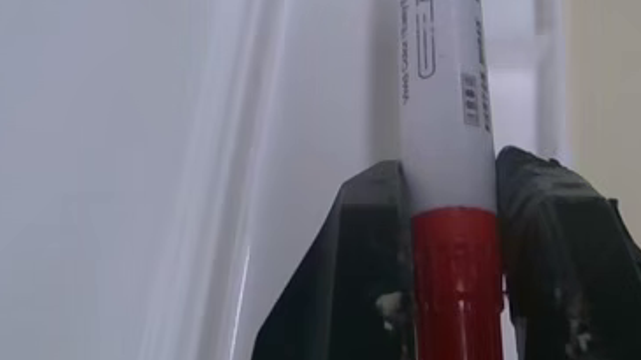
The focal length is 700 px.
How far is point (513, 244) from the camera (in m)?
0.086
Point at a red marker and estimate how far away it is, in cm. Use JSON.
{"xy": [445, 97], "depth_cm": 10.4}
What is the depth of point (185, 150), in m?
0.174
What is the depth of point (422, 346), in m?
0.087
